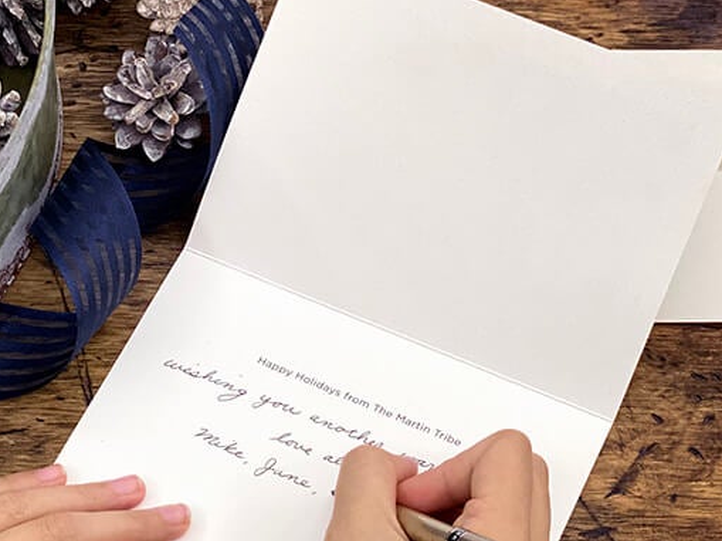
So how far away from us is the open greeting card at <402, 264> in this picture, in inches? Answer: Roughly 33.2 in
